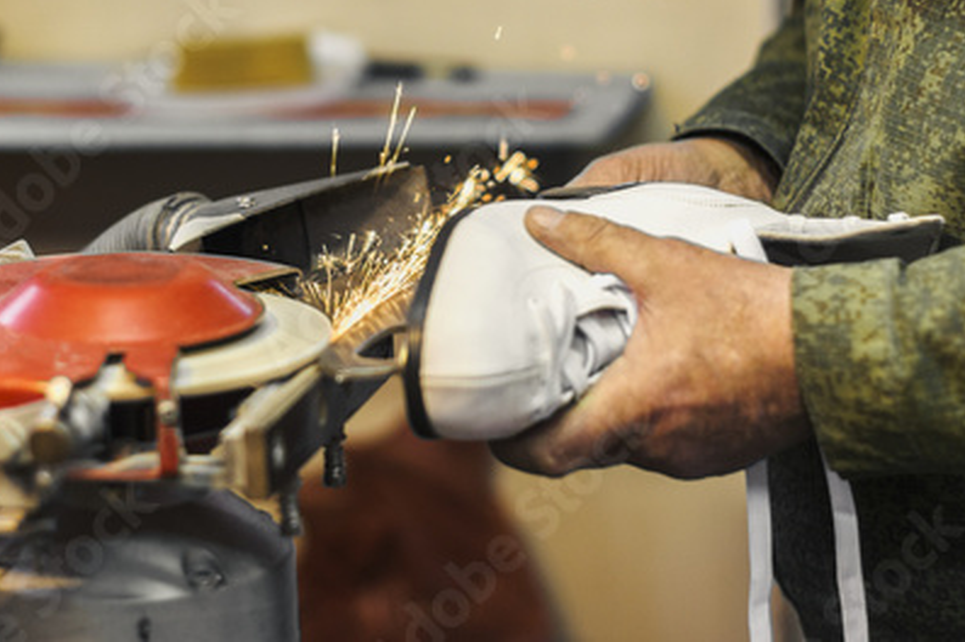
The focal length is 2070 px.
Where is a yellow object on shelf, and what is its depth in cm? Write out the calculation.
Pixel: (244, 64)
Opposite edges: (176, 71), (309, 57)
Size in the image = sqrt((309 - 176)^2 + (71 - 57)^2) = 134 px
Actual size ≈ 15.0 cm
Distance = focal length * actual size / size in the image = 2070 * 15.0 / 134 = 231.7 cm
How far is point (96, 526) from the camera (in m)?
1.04
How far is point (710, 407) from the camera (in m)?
1.09
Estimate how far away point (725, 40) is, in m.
2.44
